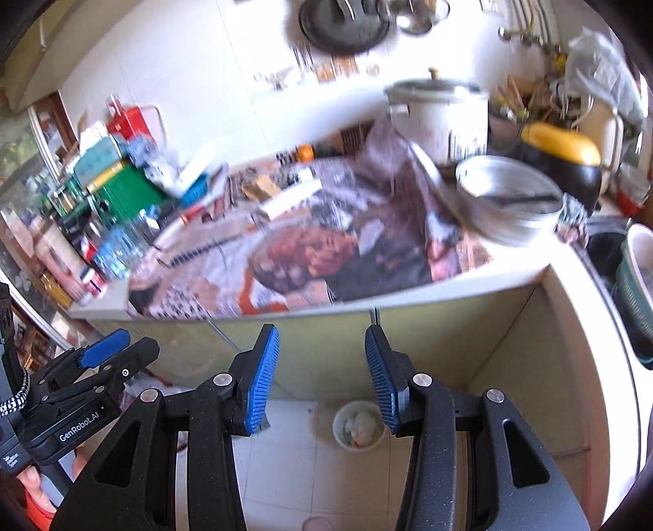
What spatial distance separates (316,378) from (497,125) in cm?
90.0

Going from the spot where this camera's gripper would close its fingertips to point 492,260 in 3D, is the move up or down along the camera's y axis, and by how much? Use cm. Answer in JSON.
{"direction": "up", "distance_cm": 5.0}

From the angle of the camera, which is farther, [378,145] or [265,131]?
[265,131]

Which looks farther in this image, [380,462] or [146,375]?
[146,375]

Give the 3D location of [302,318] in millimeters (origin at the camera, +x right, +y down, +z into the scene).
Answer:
(-30, 84, 430)

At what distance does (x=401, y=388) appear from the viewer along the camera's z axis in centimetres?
7.2

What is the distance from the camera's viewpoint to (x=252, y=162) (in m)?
0.764

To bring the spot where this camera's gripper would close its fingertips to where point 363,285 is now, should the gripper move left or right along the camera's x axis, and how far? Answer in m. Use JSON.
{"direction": "right", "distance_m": 0.059}

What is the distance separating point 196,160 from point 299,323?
57.7 centimetres

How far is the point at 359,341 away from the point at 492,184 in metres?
0.449

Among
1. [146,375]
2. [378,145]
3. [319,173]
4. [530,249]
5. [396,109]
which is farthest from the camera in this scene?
[146,375]

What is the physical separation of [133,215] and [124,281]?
212 mm

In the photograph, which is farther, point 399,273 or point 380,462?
point 380,462

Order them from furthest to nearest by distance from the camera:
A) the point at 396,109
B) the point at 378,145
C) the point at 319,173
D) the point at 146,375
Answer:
the point at 146,375 → the point at 319,173 → the point at 378,145 → the point at 396,109

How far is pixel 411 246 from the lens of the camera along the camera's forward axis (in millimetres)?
374

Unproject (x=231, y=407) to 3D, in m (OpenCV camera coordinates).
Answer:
(-0.028, 0.044, 0.068)

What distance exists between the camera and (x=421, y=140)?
0.437 m

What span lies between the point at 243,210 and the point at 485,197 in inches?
21.24

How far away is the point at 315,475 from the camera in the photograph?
0.722 metres

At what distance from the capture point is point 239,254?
1.534 ft

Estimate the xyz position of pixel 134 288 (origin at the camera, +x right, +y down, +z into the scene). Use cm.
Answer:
(-42.8, 4.3, 46.6)

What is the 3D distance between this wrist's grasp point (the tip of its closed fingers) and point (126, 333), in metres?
0.182

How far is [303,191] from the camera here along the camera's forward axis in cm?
55.7

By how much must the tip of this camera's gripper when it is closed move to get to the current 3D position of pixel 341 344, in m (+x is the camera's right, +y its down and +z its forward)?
(0.045, 0.120, 0.382)

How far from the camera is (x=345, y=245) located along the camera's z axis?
1.349 feet

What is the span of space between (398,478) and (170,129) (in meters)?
1.480

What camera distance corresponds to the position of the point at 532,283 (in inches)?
12.18
